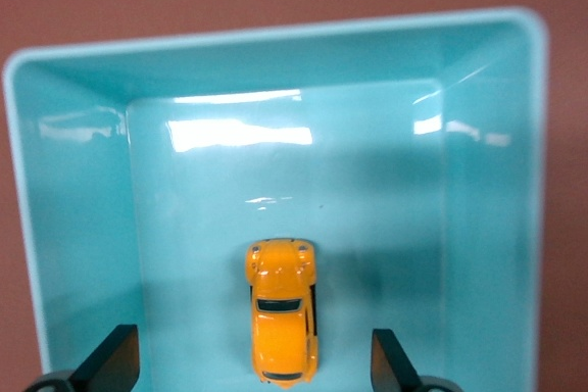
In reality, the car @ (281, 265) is 4 cm wide.
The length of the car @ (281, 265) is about 10 cm.
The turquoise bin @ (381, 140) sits 27 cm from the camera.
